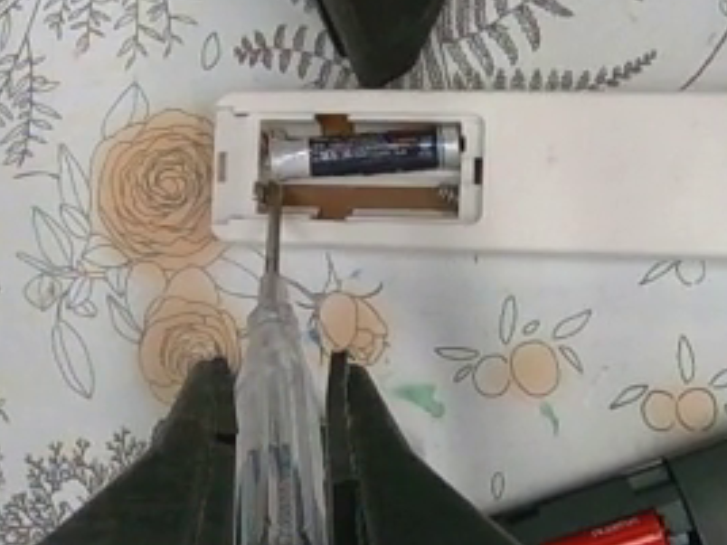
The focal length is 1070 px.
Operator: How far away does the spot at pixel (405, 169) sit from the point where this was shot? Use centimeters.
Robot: About 23.6cm from the camera.
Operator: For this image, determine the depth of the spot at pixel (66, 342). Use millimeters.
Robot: Approximately 265mm.
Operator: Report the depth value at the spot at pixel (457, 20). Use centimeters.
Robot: I'd say 25.6cm.
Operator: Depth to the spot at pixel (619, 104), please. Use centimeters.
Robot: 23.2cm from the camera.
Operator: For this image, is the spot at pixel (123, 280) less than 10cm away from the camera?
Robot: No.
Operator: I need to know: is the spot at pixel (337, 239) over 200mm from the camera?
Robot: Yes.
